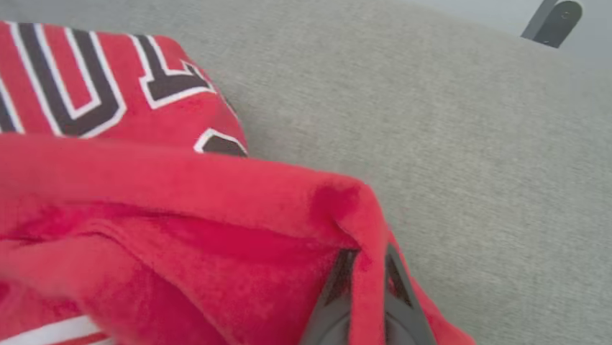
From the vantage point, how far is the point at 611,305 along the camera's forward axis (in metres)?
0.182

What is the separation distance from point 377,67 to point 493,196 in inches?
4.84

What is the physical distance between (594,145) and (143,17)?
0.340m

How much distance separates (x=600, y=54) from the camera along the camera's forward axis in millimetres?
530

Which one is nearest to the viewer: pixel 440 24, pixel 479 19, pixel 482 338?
pixel 482 338

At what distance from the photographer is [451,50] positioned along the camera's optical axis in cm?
27.4

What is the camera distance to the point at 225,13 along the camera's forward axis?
0.282m

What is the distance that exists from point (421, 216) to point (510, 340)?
0.270ft

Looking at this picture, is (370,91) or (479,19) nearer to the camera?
(370,91)

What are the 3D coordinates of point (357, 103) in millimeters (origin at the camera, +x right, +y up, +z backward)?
(35, 46, -242)

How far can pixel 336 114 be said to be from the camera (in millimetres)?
237

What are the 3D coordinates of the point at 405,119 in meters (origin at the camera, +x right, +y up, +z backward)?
(0.067, 0.036, -0.237)

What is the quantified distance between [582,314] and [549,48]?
224 millimetres

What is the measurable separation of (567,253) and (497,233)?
1.84 inches

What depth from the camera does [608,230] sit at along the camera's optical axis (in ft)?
0.667

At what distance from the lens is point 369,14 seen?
0.950 feet

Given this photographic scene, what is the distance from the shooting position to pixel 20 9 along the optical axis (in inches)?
11.07

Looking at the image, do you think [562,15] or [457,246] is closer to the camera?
[457,246]

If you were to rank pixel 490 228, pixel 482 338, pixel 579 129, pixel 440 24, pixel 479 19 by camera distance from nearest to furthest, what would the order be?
pixel 482 338 < pixel 490 228 < pixel 579 129 < pixel 440 24 < pixel 479 19

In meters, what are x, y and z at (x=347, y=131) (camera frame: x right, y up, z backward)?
(0.027, 0.026, -0.231)

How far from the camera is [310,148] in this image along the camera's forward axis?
0.224 meters

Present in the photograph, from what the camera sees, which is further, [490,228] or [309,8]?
[309,8]

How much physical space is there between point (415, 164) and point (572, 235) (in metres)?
0.109
